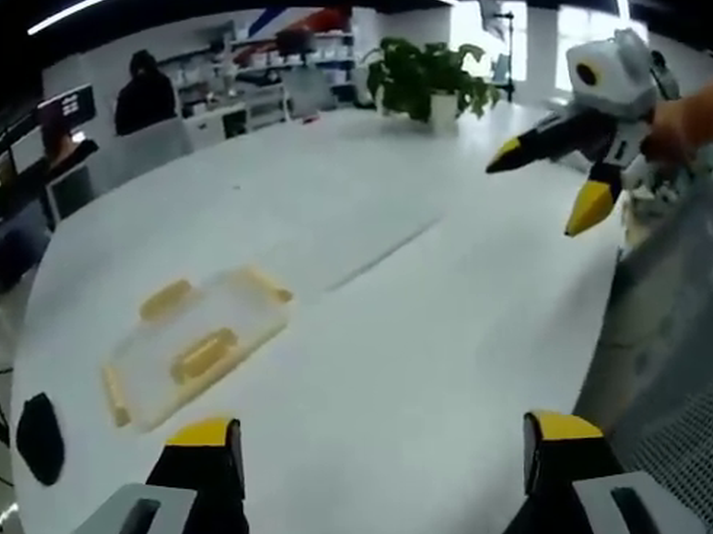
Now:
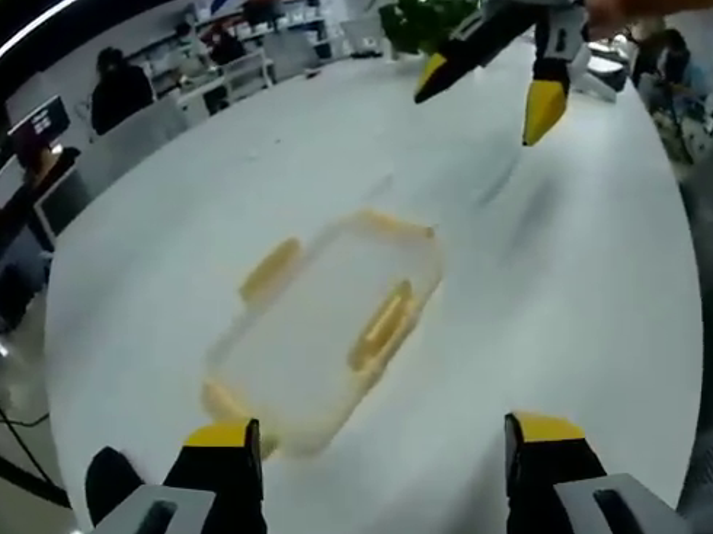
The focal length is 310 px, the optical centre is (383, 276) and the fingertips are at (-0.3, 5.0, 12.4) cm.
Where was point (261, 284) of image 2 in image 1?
[159, 308]
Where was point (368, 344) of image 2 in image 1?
[188, 366]
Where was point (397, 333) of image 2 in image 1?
[220, 366]
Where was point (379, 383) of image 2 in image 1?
[198, 398]
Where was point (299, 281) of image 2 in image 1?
[190, 312]
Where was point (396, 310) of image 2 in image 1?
[215, 348]
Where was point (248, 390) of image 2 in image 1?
[128, 381]
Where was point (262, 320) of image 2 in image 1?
[161, 335]
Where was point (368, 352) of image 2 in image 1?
[188, 373]
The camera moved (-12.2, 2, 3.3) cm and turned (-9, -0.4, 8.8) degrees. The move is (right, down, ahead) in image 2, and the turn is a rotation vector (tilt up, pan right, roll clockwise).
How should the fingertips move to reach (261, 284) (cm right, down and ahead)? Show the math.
Same point in image 1: (159, 308)
Lens distortion: too large to triangulate
Estimated depth ≈ 20.3 cm
Right of the camera ≈ -8.5 cm
Down from the camera ≈ 0.6 cm
From the fingertips = (right, down, depth) − fingertips = (-8.5, 0.6, 20.3) − (-0.3, 5.0, 12.4) = (-8.2, -4.4, 7.9) cm
Would the fingertips close on that exact spot? no
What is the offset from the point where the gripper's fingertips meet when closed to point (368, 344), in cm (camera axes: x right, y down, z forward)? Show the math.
Same point in image 1: (188, 366)
Lens distortion: too large to triangulate
Estimated depth ≈ 15.7 cm
Right of the camera = (x − centre x) × depth ÷ focal length = (368 − 383) × 15.7 ÷ 310 = -0.8 cm
Down from the camera = (y − centre y) × depth ÷ focal length = (344 − 276) × 15.7 ÷ 310 = 3.4 cm
From the fingertips = (right, down, depth) − fingertips = (-0.8, 3.4, 15.7) − (-0.3, 5.0, 12.4) = (-0.5, -1.6, 3.3) cm
Would the fingertips close on that exact spot? no
